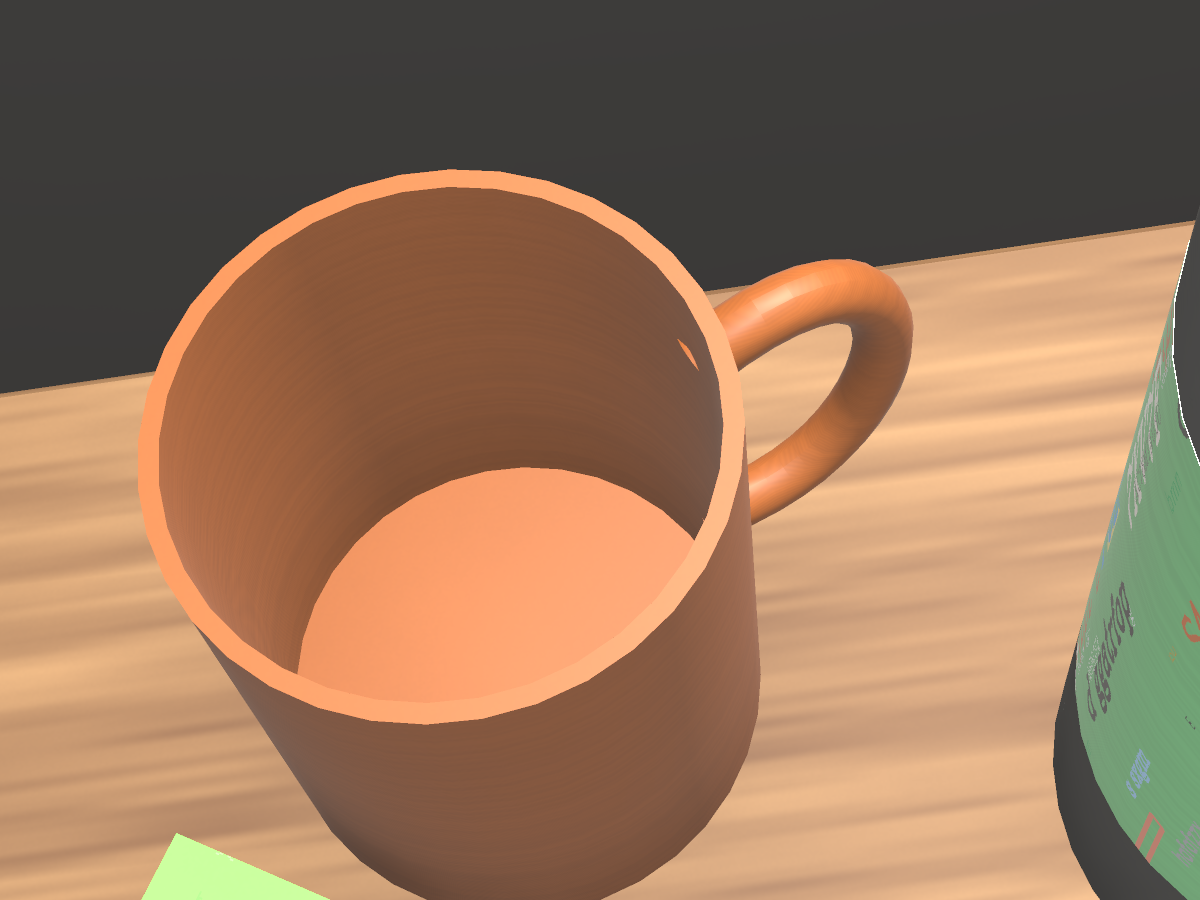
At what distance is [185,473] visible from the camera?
13.92 inches

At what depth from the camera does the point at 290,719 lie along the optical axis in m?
0.335

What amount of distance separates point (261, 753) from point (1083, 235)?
1.785ft

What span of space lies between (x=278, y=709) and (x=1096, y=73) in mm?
534

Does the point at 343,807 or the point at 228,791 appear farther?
the point at 228,791

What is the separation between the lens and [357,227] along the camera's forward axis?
359mm

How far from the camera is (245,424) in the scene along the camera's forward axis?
376 millimetres

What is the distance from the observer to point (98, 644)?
440 mm

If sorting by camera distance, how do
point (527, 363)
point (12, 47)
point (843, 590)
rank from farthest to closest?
point (12, 47) > point (843, 590) > point (527, 363)

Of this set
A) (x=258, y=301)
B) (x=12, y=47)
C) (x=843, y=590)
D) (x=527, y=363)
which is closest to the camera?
(x=258, y=301)

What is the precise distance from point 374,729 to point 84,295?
1.825 ft

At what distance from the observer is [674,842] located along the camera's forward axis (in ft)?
1.337

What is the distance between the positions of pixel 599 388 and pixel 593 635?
50 mm

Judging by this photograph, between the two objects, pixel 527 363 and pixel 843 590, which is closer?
pixel 527 363

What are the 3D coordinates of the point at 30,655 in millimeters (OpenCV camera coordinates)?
(-105, 38, 440)

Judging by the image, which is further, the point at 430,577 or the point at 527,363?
the point at 430,577

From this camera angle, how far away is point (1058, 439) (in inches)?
17.39

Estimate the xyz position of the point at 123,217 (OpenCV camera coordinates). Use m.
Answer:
(-0.160, -0.078, 0.807)

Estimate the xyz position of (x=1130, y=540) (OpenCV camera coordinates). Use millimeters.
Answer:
(70, 12, 314)

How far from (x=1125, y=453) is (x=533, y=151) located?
0.393m

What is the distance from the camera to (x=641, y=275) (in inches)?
13.91

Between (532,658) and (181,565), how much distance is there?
109mm

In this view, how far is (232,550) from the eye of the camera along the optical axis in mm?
382
